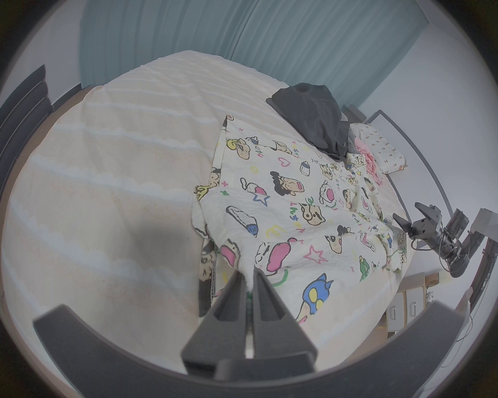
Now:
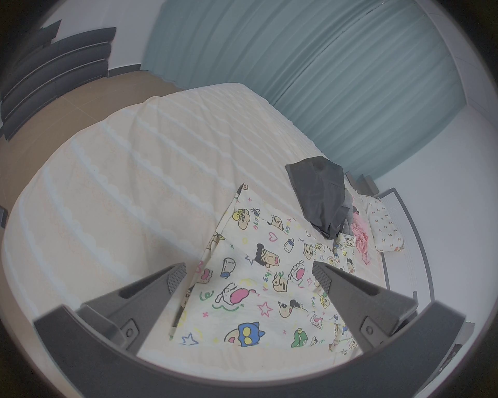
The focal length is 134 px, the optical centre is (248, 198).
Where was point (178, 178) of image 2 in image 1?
[146, 129]
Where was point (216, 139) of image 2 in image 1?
[180, 90]
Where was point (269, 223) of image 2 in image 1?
[274, 148]
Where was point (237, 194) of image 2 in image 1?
[224, 127]
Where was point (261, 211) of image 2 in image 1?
[259, 138]
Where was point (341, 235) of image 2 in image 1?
[349, 155]
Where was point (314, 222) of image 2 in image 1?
[319, 145]
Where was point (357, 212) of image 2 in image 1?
[354, 136]
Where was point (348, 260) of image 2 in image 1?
[365, 178]
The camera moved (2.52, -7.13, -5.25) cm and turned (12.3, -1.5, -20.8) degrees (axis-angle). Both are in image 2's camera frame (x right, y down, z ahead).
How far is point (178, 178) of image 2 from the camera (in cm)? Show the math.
Same point in image 1: (146, 129)
Lens distortion: too large to triangulate
Estimated depth ≈ 22.8 cm
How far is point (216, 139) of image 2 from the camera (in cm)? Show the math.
Same point in image 1: (180, 90)
Lens distortion: too large to triangulate
Estimated depth ≈ 34.3 cm
